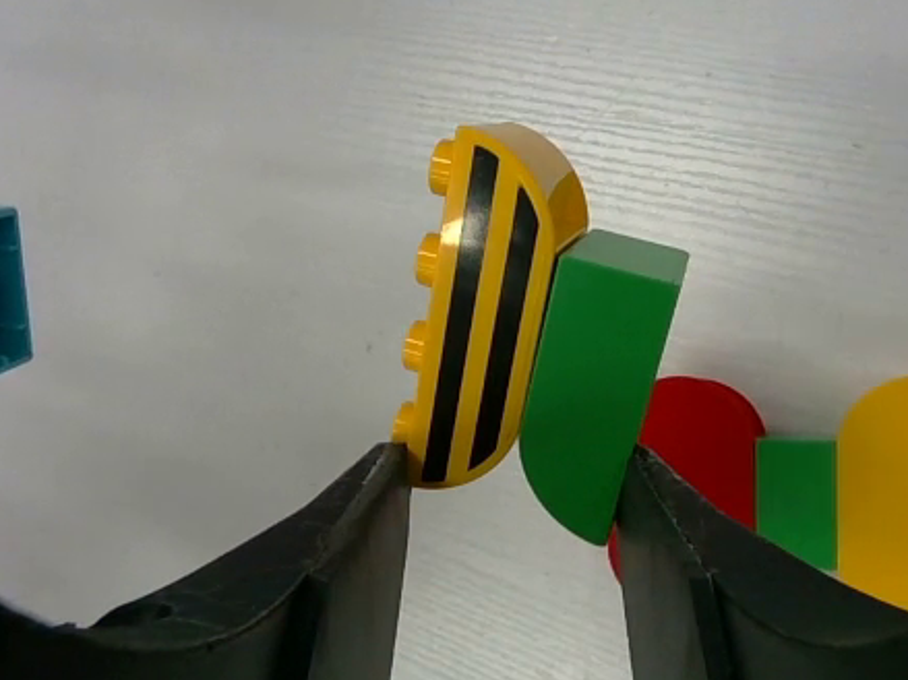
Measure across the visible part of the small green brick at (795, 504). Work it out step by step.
Real span ≈ 1.8 cm
Edge pixels: (758, 504), (834, 504)
Apparent span = 834 - 758 = 76 px
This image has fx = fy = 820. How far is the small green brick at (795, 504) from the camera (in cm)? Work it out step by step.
Distance from the camera = focal length × real span / apparent span = 820 × 1.8 / 76 = 19.4 cm
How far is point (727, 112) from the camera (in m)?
0.241
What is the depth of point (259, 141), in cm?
31.0
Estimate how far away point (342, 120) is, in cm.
29.5
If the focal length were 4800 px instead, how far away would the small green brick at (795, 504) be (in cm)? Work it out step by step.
Distance from the camera = focal length × real span / apparent span = 4800 × 1.8 / 76 = 113.7 cm
